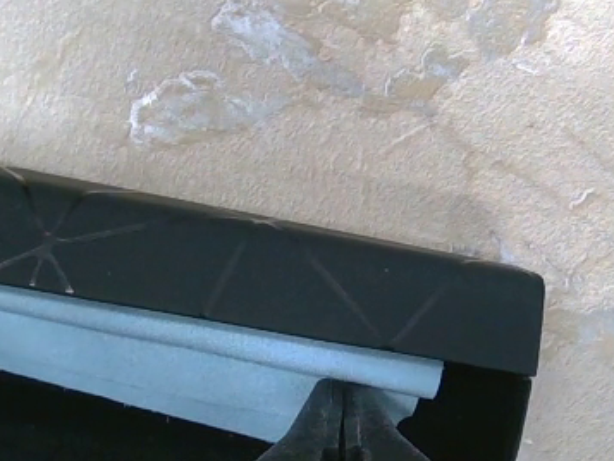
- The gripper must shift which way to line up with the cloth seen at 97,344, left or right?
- Left!
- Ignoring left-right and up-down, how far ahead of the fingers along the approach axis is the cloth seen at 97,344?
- Close to 0.7 cm.
